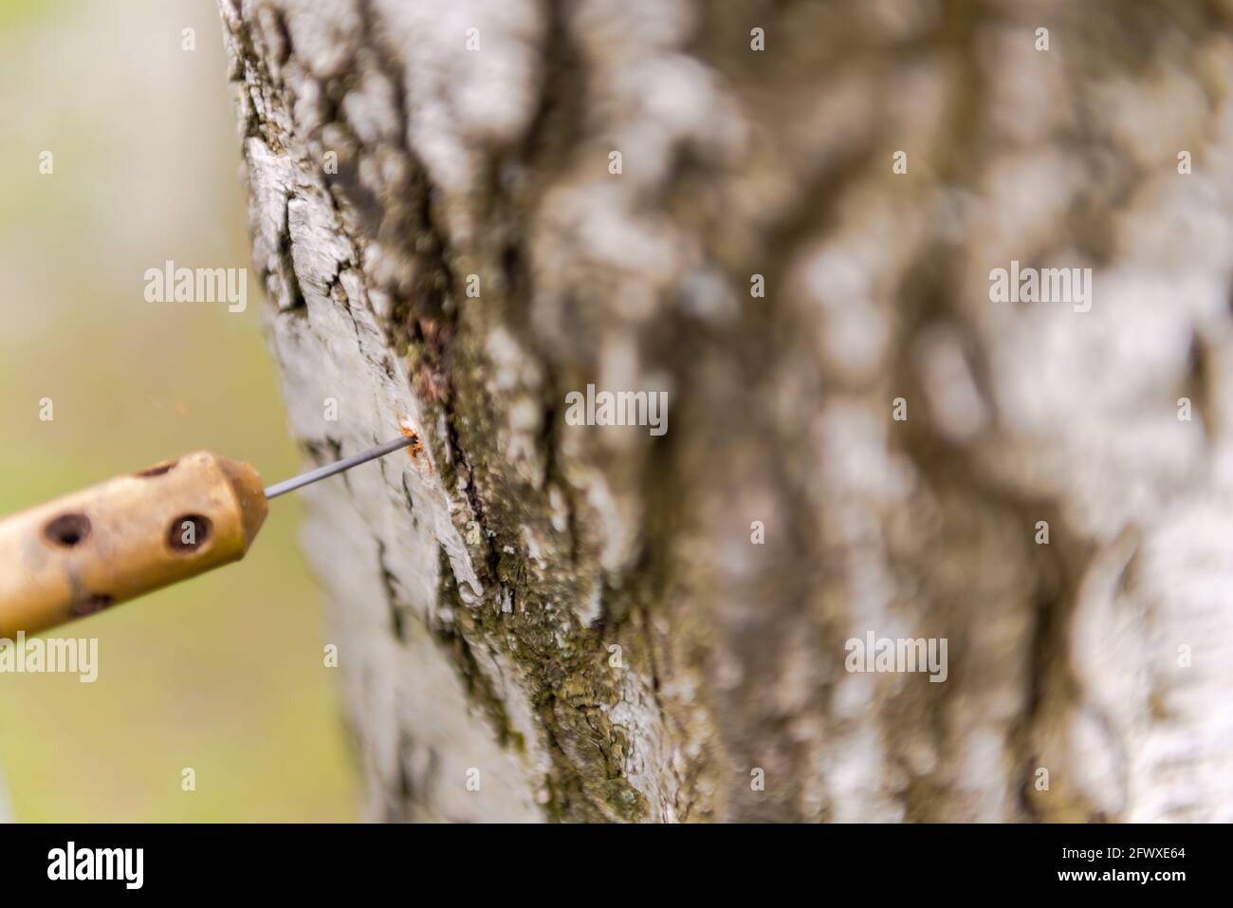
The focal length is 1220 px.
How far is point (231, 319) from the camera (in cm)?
46.0
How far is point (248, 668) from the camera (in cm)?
47.0
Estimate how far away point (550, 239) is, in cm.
29.1
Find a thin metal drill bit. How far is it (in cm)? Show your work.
Pixel: (337, 467)
Opposite edges: (266, 495), (414, 436)
Apparent span = √((414 − 266)² + (495 − 436)²) = 159 px
Physical span ≈ 4.5 cm
Distance = focal length × physical span ÷ apparent span = 1220 × 4.5 ÷ 159 = 34.5 cm
